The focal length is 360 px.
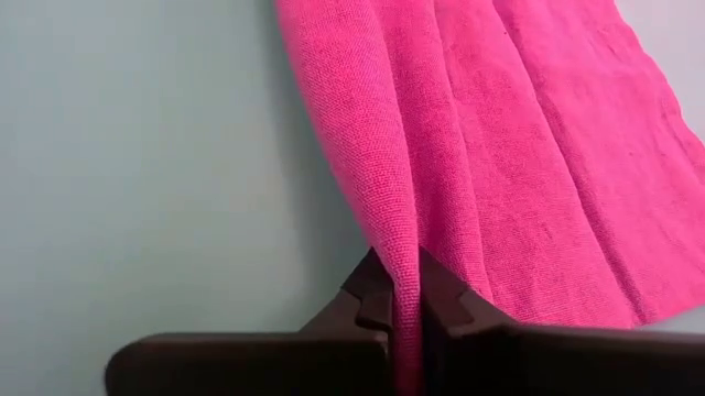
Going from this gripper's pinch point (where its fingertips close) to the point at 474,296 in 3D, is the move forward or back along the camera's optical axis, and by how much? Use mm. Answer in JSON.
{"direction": "back", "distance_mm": 38}

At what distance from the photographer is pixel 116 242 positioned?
3.53 inches

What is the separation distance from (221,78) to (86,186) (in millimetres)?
49

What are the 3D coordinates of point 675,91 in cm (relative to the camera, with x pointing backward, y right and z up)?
(-19.2, 17.5, 5.9)

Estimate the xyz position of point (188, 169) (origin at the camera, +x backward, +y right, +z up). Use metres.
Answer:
(-0.101, -0.047, 0.008)

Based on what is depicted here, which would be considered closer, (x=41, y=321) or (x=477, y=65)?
(x=41, y=321)

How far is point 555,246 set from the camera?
134 mm

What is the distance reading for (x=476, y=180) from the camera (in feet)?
0.44

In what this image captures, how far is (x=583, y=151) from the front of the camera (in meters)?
0.15

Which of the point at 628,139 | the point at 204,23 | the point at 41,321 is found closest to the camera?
the point at 41,321

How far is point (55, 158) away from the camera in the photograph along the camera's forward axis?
9.0 centimetres

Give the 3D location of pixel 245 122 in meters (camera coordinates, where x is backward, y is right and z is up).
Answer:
(-0.112, -0.034, 0.024)

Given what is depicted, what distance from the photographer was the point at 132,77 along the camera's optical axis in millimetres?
103

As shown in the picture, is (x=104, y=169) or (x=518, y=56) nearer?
(x=104, y=169)

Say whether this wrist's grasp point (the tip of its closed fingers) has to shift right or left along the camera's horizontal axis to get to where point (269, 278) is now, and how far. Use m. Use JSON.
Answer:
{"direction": "left", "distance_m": 0.035}

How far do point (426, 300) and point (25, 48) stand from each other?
0.398 ft

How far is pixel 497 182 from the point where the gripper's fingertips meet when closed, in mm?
57

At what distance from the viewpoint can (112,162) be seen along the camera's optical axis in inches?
3.74

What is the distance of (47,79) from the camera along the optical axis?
3.72 inches

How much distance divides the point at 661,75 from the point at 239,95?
215 mm

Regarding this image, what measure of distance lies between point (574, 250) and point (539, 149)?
1.66 inches

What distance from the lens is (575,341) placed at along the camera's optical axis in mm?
35

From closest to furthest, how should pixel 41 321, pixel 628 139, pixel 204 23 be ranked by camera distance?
pixel 41 321, pixel 204 23, pixel 628 139

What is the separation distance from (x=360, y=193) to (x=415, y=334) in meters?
0.04

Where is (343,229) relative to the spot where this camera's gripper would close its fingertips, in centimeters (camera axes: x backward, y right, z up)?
(-0.4, -1.4, 0.9)
